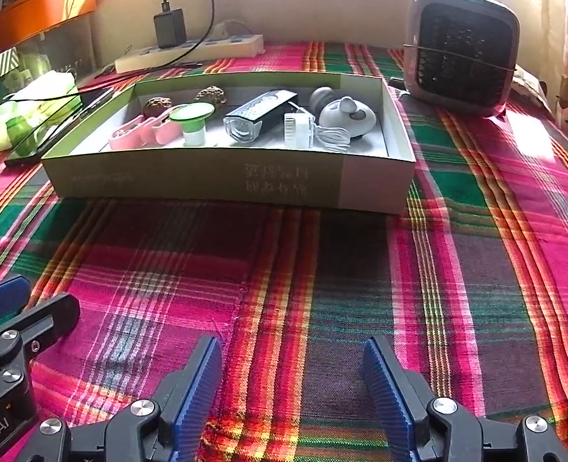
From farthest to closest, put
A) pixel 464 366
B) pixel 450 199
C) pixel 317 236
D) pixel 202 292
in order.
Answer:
pixel 450 199 → pixel 317 236 → pixel 202 292 → pixel 464 366

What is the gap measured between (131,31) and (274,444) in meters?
0.72

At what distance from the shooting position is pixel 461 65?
0.845ft

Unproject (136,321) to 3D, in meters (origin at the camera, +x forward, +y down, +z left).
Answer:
(0.134, 0.040, 0.067)

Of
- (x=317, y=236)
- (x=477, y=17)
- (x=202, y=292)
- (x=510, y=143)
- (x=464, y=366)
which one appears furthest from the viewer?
(x=510, y=143)

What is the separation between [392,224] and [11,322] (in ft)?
0.63

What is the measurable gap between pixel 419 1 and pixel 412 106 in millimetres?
113

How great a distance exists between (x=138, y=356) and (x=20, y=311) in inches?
3.47

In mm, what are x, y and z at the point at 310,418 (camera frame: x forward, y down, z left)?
(103, 67, -9)

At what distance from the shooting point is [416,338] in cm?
12.4

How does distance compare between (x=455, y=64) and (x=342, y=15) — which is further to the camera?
(x=342, y=15)

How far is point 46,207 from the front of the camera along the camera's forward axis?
0.20 m

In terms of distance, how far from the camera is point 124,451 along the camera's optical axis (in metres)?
0.05

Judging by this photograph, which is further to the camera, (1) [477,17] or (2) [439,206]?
(1) [477,17]

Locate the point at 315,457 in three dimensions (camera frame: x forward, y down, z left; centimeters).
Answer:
(9.1, 7.6, -1.0)

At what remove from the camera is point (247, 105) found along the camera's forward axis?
234mm

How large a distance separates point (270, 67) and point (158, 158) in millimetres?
295

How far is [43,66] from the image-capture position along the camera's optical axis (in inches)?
16.24

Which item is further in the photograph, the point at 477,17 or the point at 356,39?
the point at 356,39

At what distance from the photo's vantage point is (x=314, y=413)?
0.10m

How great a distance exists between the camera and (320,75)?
0.26 meters

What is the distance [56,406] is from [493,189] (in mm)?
288

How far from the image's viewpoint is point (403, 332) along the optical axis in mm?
127
